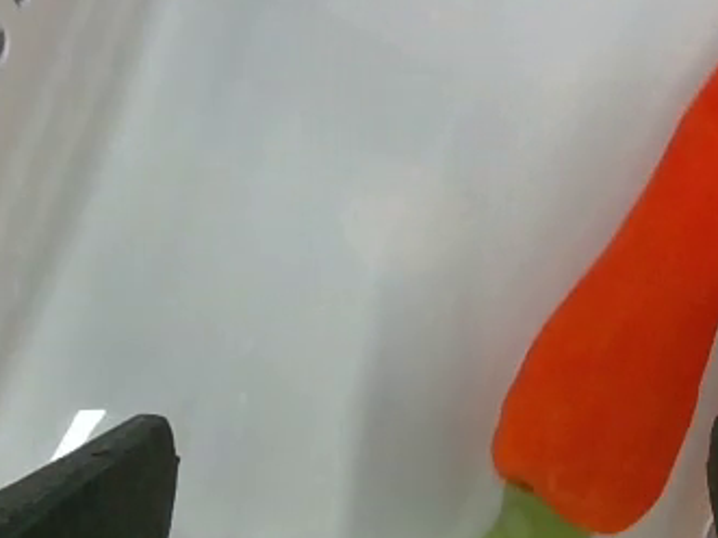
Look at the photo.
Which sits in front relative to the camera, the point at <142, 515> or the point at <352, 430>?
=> The point at <142, 515>.
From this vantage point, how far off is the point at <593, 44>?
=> 24 centimeters.
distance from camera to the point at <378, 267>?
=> 24 centimeters.
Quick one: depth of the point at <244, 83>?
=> 24 centimeters.
